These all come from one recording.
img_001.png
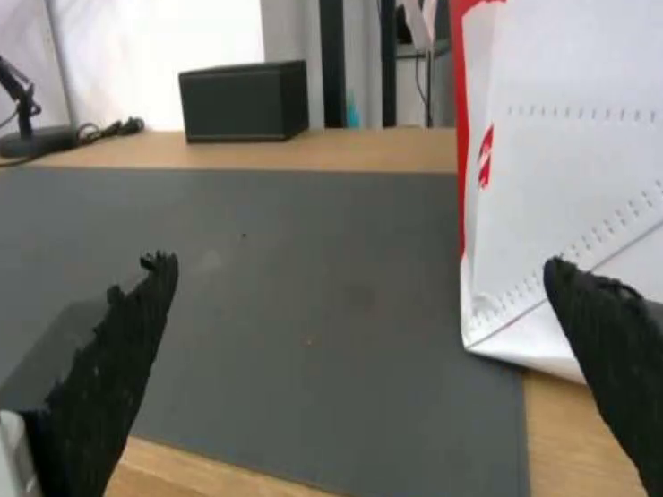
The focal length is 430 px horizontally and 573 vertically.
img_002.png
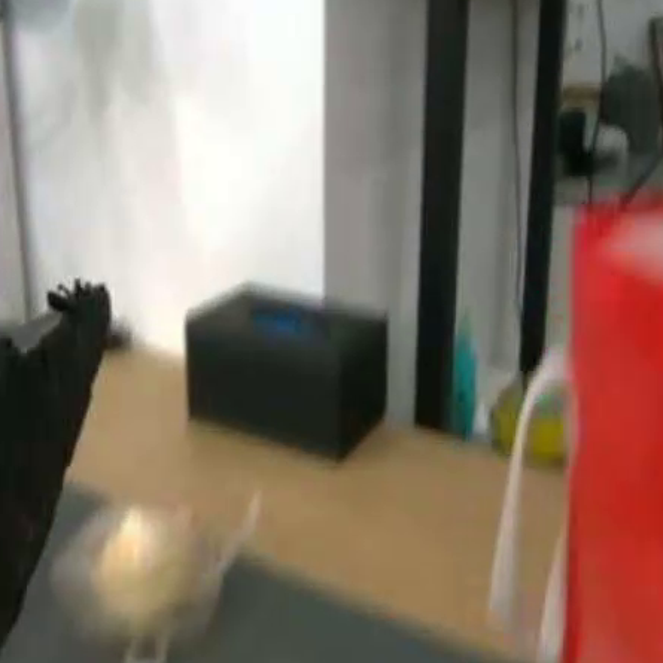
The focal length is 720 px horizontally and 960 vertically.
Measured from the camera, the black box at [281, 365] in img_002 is 30.3 inches away.
